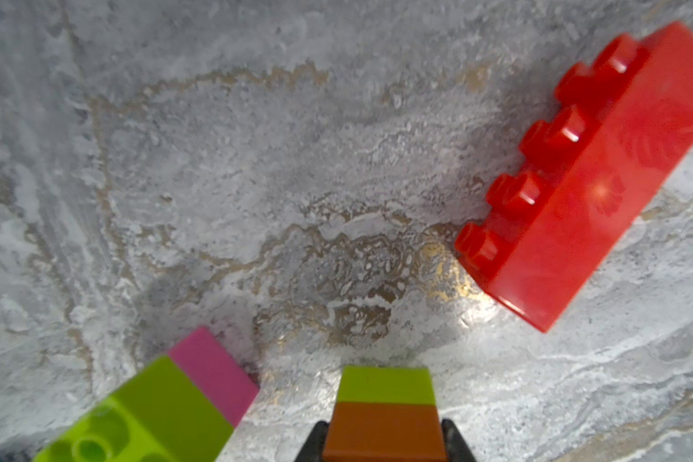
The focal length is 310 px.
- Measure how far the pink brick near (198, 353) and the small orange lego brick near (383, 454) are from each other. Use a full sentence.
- distance from the pink brick near (198, 353) to the small orange lego brick near (383, 454) is roughly 6.7cm
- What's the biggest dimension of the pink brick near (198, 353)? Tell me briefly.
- End to end, the pink brick near (198, 353) spans about 2.9cm.
